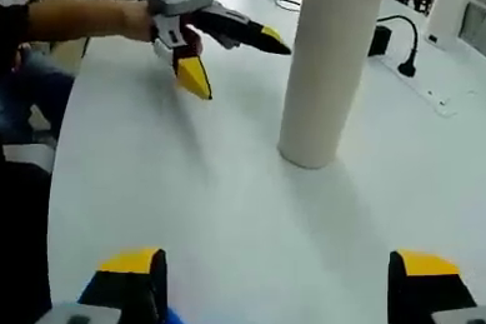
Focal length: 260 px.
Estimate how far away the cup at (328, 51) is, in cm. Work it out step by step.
Actual span ≈ 6.0 cm
Opposite edges: (293, 45), (366, 58)
Apparent span = √((366 − 293)² + (58 − 45)²) = 74 px
Depth = focal length × actual span / apparent span = 260 × 6.0 / 74 = 21.1 cm
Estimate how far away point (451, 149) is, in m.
0.33
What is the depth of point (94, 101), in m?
0.32
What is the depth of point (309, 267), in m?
0.20
